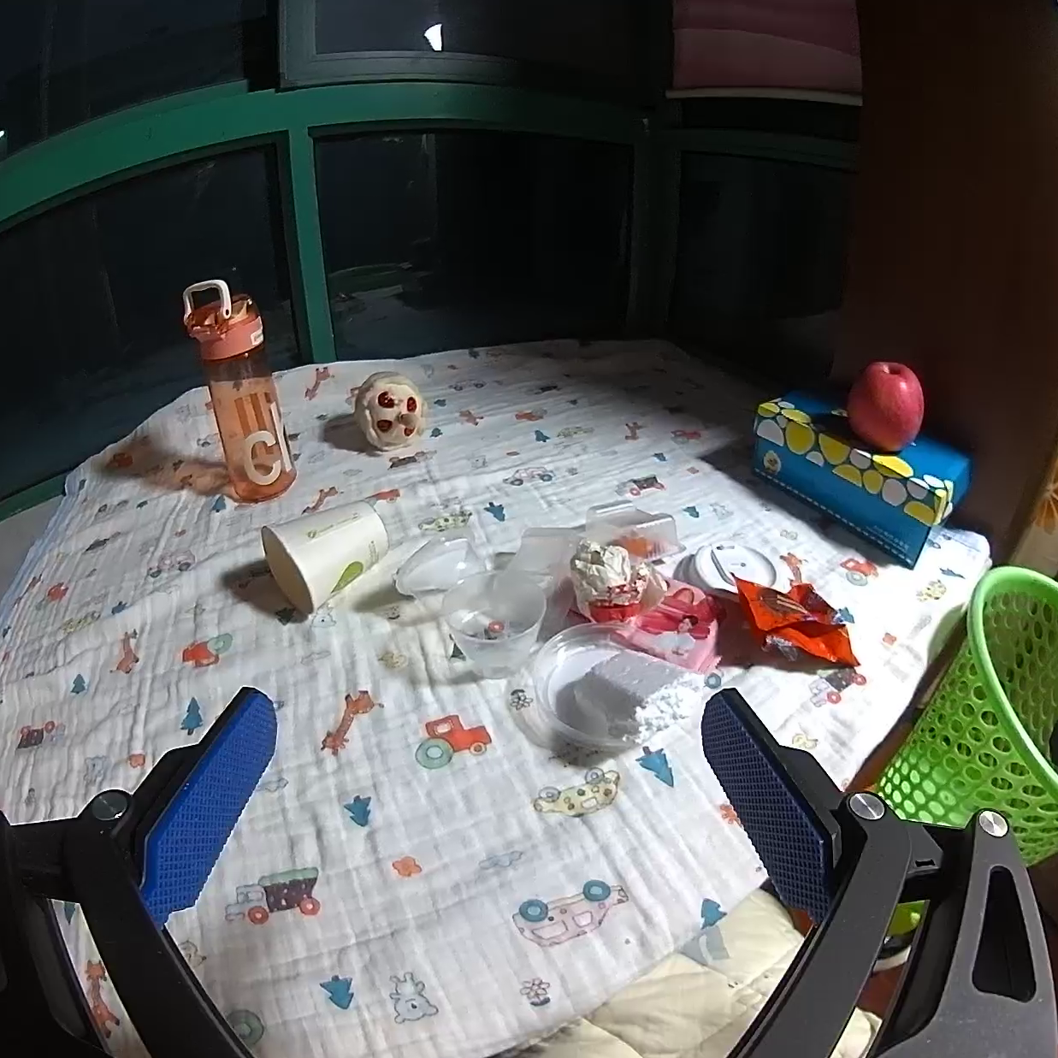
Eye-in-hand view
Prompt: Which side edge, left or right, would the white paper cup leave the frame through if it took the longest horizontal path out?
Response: right

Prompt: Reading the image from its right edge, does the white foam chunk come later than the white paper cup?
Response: no

